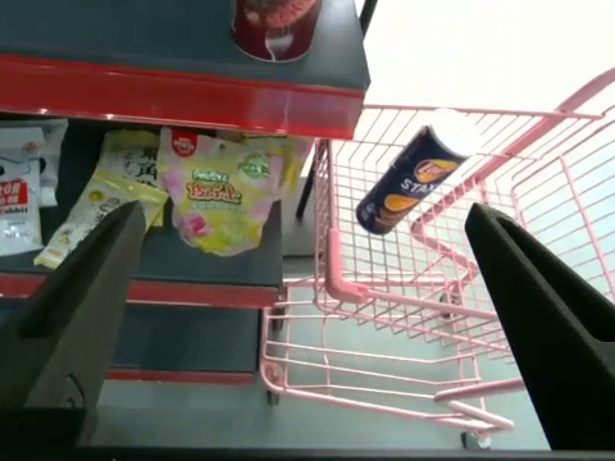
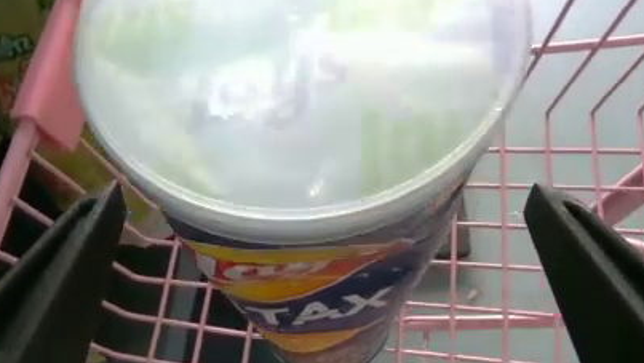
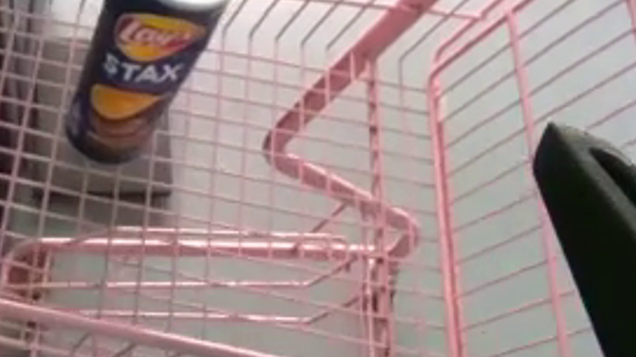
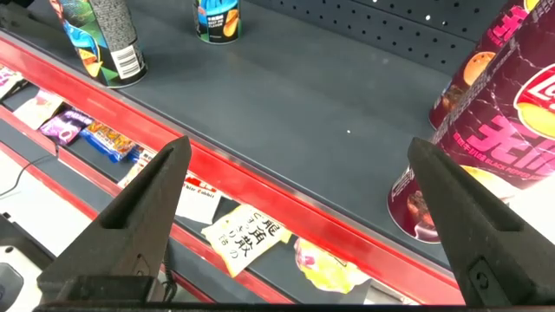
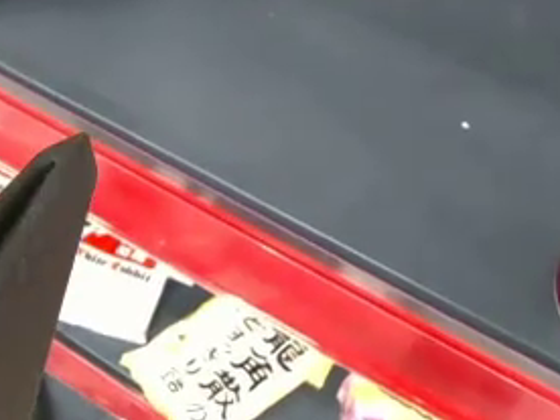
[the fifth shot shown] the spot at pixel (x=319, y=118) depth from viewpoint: 31.2 centimetres.
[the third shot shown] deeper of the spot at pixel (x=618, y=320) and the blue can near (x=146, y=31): The blue can near (x=146, y=31).
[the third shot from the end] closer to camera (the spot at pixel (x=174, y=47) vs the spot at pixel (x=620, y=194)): The spot at pixel (x=620, y=194).
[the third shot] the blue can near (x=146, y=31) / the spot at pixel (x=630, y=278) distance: 36.4 centimetres.
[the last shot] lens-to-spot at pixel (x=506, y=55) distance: 35.2 centimetres.
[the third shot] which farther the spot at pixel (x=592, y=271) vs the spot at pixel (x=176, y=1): The spot at pixel (x=176, y=1).
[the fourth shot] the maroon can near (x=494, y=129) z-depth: 15.3 centimetres.
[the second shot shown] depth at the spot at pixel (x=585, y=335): 10.1 centimetres.
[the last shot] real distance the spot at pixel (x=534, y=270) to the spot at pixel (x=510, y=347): 3.8 centimetres.
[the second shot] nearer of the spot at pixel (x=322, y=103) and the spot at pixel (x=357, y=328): The spot at pixel (x=322, y=103).
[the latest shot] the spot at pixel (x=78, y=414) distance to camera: 102.5 centimetres.
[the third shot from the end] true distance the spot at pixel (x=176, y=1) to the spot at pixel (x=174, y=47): 5.1 centimetres.
